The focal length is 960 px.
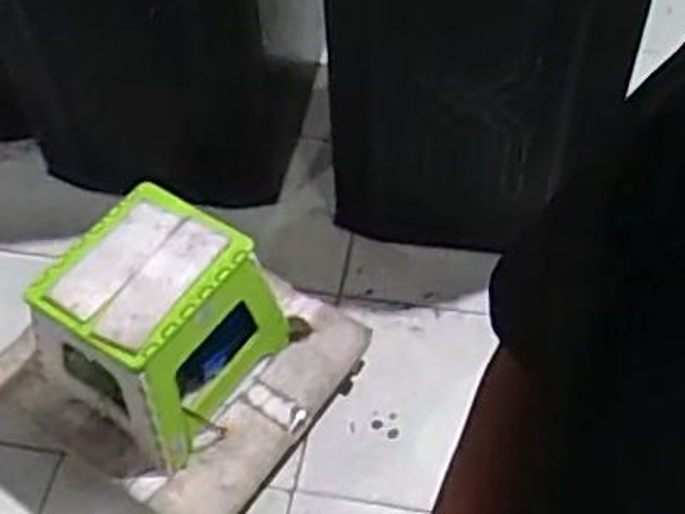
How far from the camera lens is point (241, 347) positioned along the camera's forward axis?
1506mm

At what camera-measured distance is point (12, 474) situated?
1.559 m

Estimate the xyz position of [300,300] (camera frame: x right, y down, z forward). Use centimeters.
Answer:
(-7.2, 7.3, 163.1)

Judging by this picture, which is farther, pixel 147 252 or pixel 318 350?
pixel 318 350

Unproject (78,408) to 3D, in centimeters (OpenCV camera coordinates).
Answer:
(-41.9, 24.0, 153.1)

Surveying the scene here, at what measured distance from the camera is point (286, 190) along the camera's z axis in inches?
75.90

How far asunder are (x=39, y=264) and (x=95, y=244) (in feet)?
1.371

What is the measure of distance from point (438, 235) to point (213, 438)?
1.928 feet

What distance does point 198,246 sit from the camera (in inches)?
55.52

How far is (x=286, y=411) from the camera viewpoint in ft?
5.000

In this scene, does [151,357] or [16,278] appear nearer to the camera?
[151,357]

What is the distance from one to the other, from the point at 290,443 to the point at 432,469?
249mm

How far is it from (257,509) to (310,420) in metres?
0.163

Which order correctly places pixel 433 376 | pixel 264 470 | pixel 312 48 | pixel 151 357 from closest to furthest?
pixel 151 357 → pixel 264 470 → pixel 433 376 → pixel 312 48

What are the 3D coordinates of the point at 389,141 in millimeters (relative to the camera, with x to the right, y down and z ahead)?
(86, -211, 1755)

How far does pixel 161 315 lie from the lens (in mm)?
1327

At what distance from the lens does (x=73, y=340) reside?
4.474 ft

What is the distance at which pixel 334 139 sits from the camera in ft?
6.562

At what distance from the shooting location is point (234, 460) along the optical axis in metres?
1.480

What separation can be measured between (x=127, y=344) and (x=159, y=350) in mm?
51

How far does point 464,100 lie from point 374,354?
449 millimetres

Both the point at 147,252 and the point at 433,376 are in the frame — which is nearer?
the point at 147,252

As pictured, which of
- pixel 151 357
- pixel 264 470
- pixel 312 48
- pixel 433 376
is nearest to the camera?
pixel 151 357
